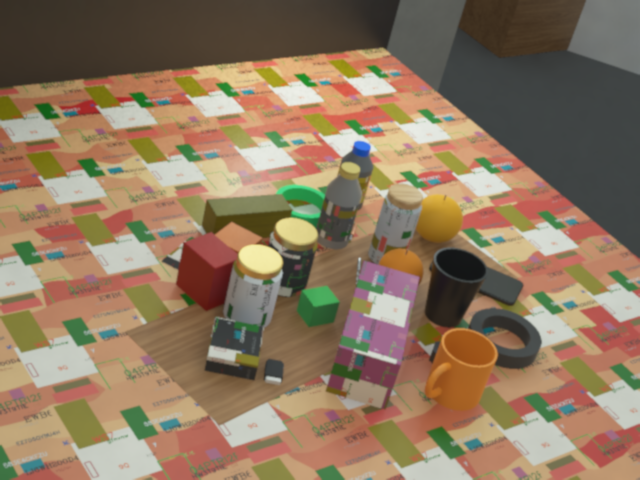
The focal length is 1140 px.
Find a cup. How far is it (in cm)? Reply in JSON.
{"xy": [451, 291], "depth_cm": 168.2}
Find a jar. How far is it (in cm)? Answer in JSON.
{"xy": [396, 220], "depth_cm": 176.4}
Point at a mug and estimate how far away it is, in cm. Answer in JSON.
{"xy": [457, 376], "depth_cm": 155.3}
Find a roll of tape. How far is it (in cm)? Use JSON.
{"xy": [514, 327], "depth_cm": 175.2}
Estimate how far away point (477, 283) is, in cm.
167.7
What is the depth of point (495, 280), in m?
1.848
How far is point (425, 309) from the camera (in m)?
1.745
